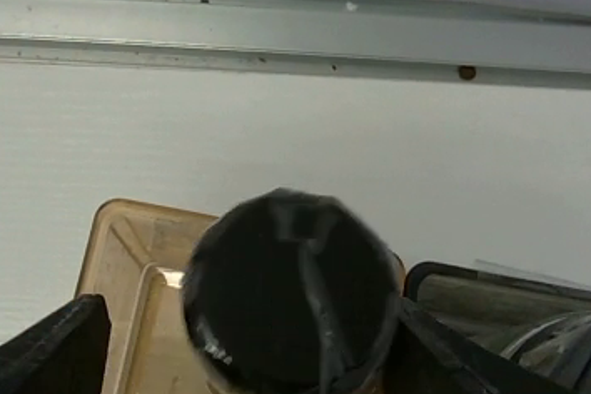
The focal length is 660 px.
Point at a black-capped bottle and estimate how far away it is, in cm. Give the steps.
Location: (291, 299)
Edges: (180, 283), (398, 320)
Span in the image = √((398 - 180)² + (320 - 283)²) = 221 px
Physical span ≈ 4.1 cm
Depth = focal length × physical span / span in the image = 660 × 4.1 / 221 = 12.2 cm
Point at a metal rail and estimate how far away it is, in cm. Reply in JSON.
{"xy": [246, 2], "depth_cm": 26.9}
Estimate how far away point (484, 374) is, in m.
0.09
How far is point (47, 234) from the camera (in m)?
0.23
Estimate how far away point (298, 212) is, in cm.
12.7
